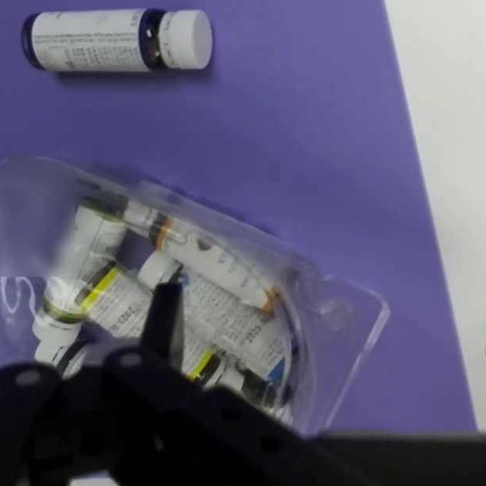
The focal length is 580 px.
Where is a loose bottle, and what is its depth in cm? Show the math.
Position in the image: (121, 39)
Edges: (21, 41), (213, 41)
Size in the image = 213 − 21 = 192 px
Real size ≈ 8.1 cm
Depth = focal length × real size / size in the image = 580 × 8.1 / 192 = 24.5 cm
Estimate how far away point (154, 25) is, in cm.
22.2
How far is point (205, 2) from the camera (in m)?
0.234
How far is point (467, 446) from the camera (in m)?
0.095
